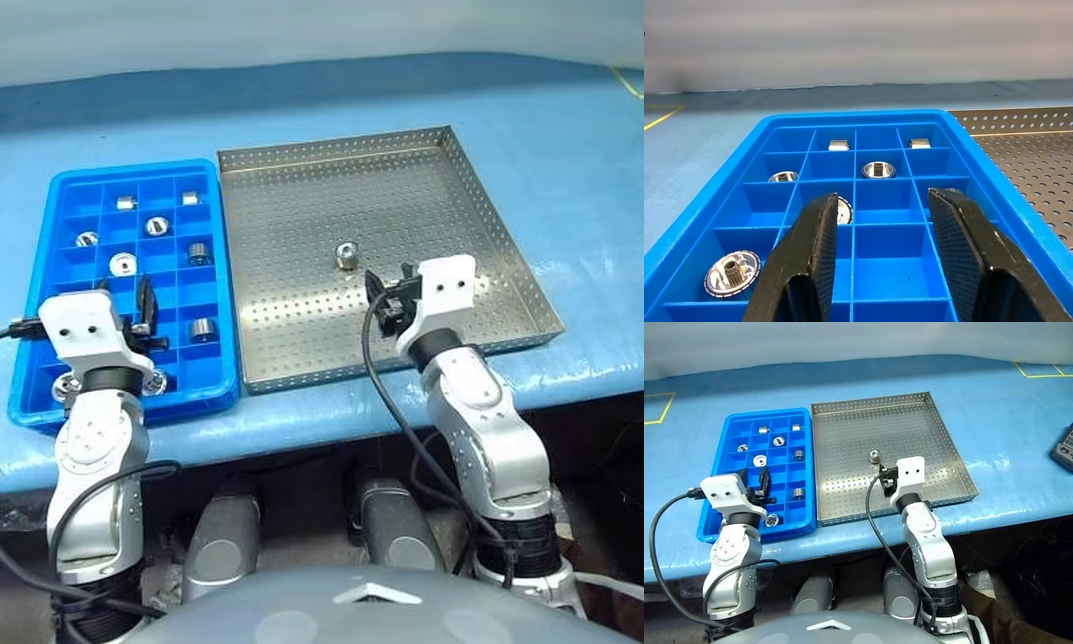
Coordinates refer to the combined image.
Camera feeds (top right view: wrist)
- distance camera to the blue tray located at x=735, y=165 (cm): 23.5
- point x=1005, y=273 observed depth (cm): 6.1
- 3D distance between point x=1044, y=250 and the blue tray located at x=735, y=165 (cm): 23.5
- point x=797, y=139 z distance from camera (cm): 34.4
- depth reading for point x=884, y=175 (cm): 27.0
- depth of point x=703, y=152 (cm): 39.8
